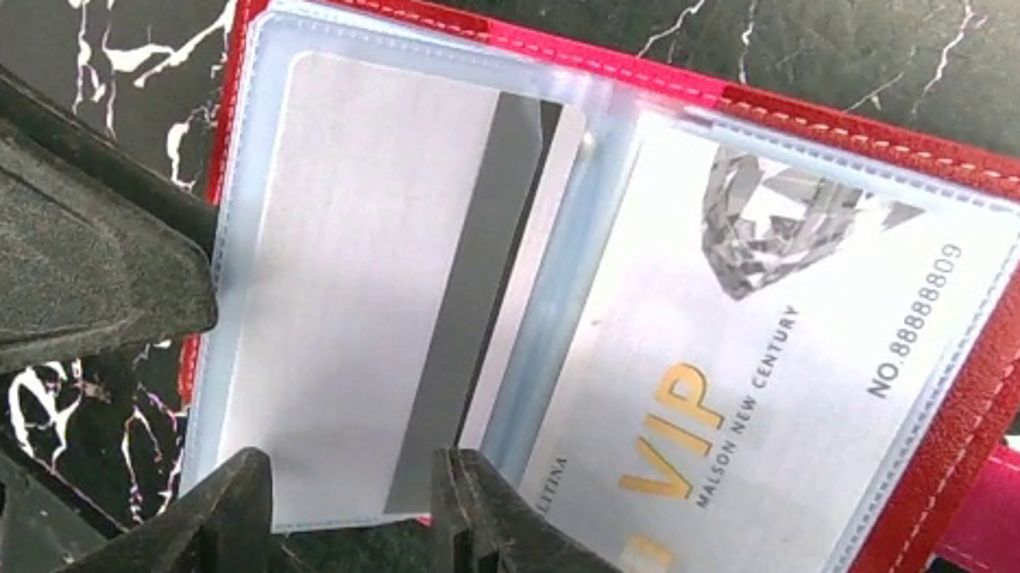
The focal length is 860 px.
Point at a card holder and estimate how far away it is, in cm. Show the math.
Pixel: (707, 306)
Opposite edges: (219, 230), (991, 433)
Apparent size = sqrt((991 - 219)^2 + (433 - 230)^2) = 798 px
Physical size ≈ 12.0 cm
Distance from the camera = focal length * physical size / apparent size = 860 * 12.0 / 798 = 12.9 cm
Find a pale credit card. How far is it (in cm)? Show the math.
Pixel: (790, 306)
Opposite edges: (582, 315), (925, 429)
Apparent size = sqrt((925 - 582)^2 + (429 - 315)^2) = 361 px
Physical size ≈ 5.6 cm
Distance from the camera = focal length * physical size / apparent size = 860 * 5.6 / 361 = 13.3 cm
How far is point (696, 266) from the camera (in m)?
0.141
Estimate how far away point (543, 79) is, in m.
0.145
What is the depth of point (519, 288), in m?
0.159
